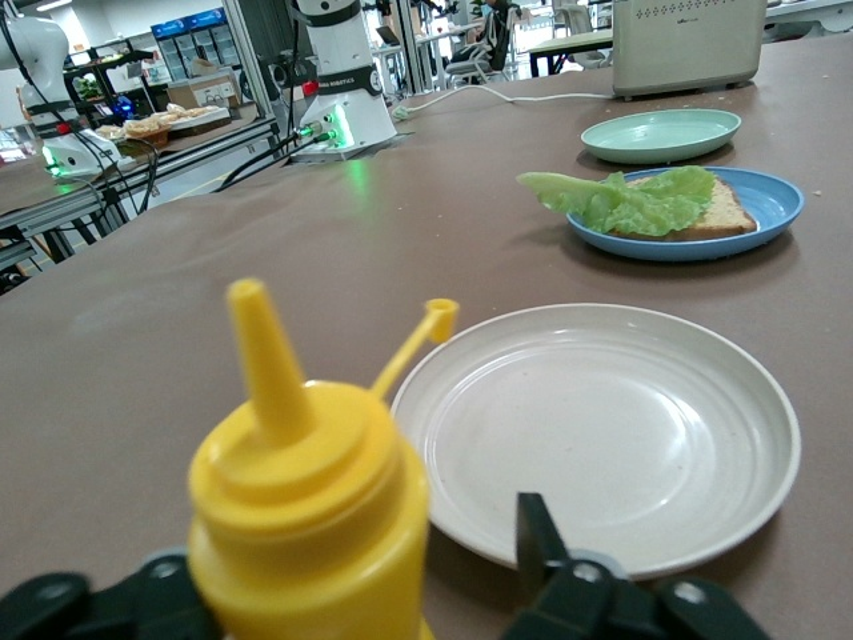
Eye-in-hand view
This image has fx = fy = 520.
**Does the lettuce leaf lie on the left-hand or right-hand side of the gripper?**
The lateral correction needed for the lettuce leaf is to the right.

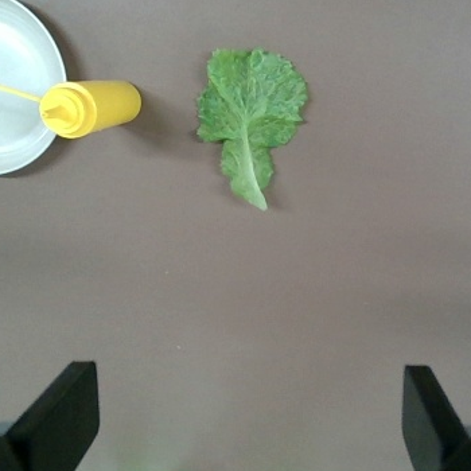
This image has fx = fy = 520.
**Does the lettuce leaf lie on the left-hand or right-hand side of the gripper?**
The lateral correction needed for the lettuce leaf is to the left.

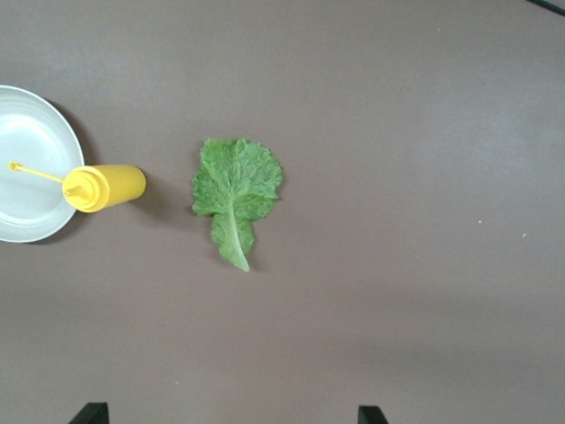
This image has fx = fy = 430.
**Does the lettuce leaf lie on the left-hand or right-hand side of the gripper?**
The lateral correction needed for the lettuce leaf is to the left.

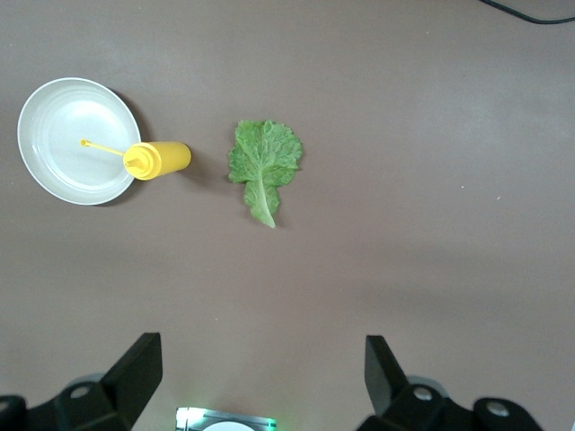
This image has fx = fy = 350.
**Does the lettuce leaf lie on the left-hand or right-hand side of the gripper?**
The lateral correction needed for the lettuce leaf is to the left.

